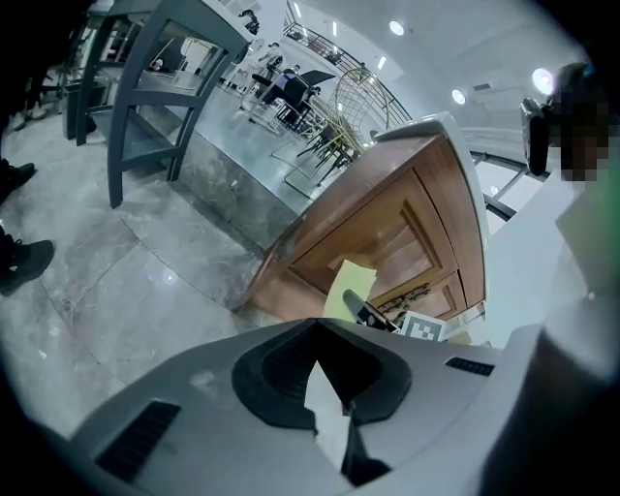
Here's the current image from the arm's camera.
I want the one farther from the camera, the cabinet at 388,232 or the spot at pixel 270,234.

spot at pixel 270,234

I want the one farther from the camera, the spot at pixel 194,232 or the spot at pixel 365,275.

spot at pixel 194,232

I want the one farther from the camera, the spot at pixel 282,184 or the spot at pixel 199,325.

spot at pixel 282,184

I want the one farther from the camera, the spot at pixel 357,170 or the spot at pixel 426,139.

spot at pixel 357,170

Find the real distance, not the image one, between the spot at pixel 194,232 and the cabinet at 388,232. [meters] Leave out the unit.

0.736

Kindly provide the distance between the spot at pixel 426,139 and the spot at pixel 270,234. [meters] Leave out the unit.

0.693

